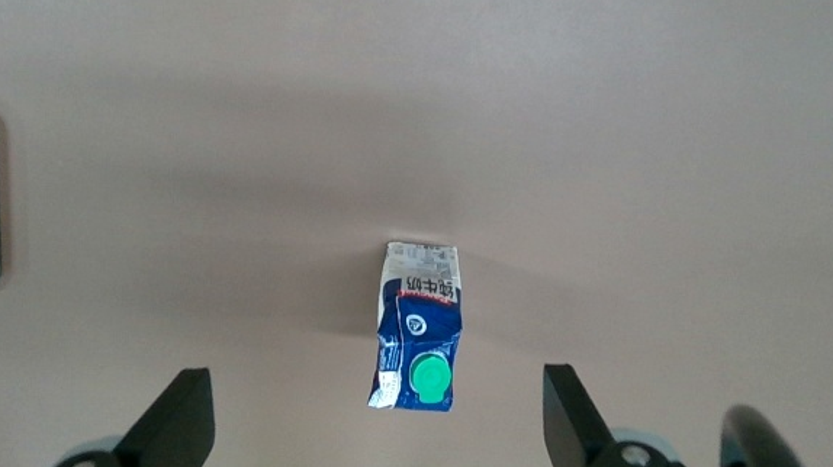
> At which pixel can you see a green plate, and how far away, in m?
This photo doesn't show any green plate.
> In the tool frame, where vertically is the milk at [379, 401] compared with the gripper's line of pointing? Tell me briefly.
0.152 m down in the tool frame.
